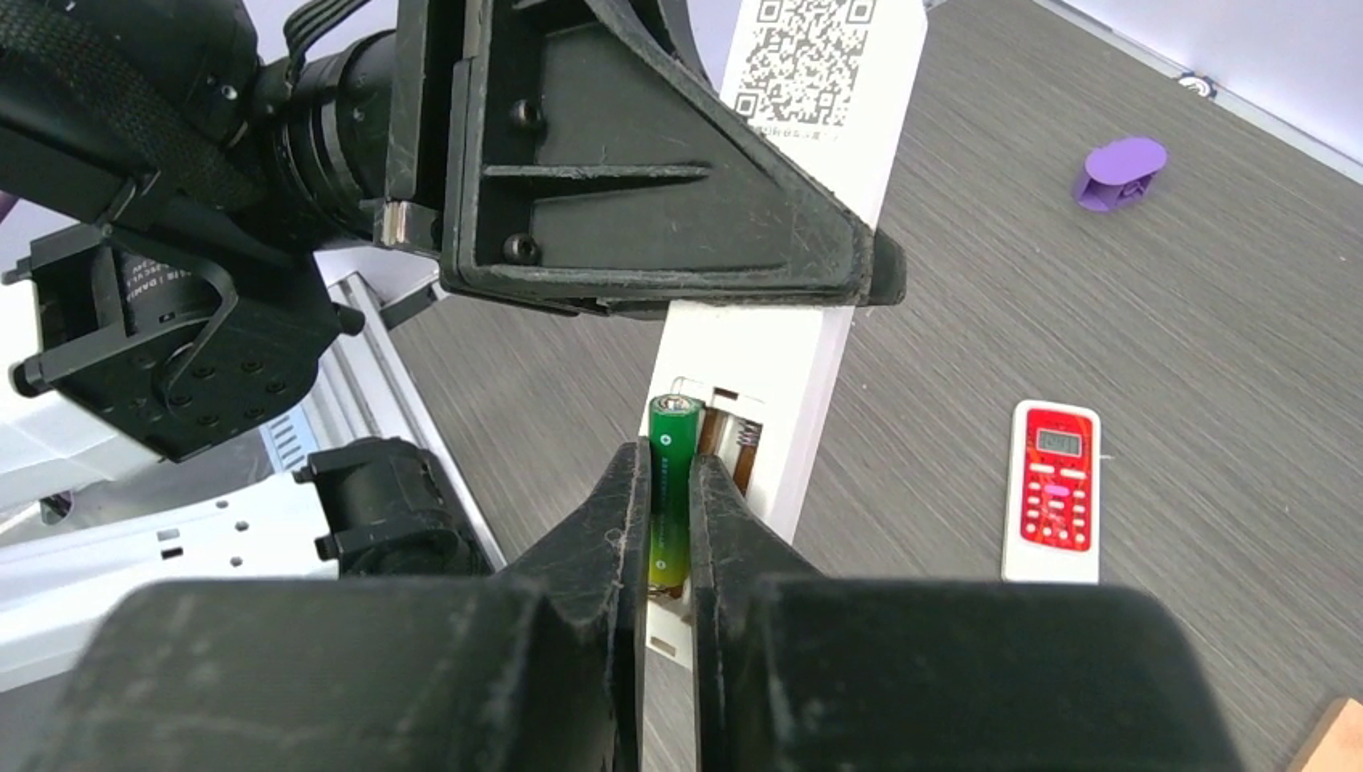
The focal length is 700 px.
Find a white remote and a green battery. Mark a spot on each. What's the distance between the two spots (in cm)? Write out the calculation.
White remote: pixel (1058, 433), depth ≈ 46.5 cm
Green battery: pixel (674, 410), depth ≈ 13.6 cm
Gap across the image ≈ 25.4 cm
Depth gap = 46.5 - 13.6 = 32.9 cm
Straight-line distance = sqrt(gap across the image^2 + depth gap^2) = sqrt(25.4^2 + 32.9^2) = 41.6 cm
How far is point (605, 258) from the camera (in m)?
0.148
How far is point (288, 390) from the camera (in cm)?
24.5
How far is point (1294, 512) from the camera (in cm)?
43.5
